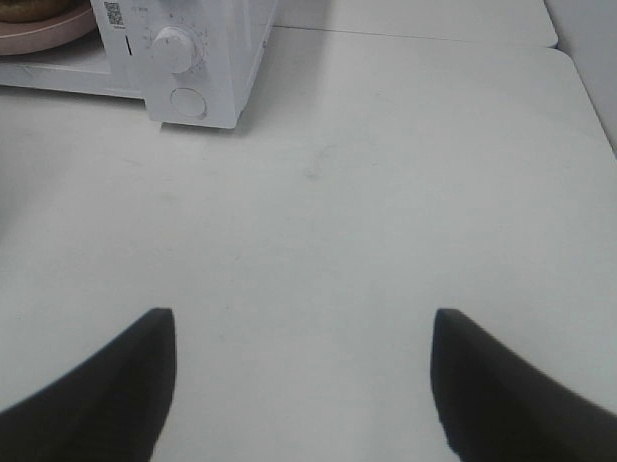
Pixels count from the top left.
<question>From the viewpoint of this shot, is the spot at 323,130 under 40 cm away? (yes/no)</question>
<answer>No.</answer>
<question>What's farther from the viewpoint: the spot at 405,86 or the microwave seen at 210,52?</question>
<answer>The spot at 405,86.</answer>
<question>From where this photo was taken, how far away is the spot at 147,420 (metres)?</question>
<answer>0.100 m.</answer>
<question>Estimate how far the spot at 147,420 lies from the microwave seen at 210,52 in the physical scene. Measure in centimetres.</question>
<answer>40.9 cm.</answer>
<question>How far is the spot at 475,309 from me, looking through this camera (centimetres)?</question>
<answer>40.9 cm.</answer>
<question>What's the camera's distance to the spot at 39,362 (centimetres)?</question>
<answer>37.2 cm.</answer>
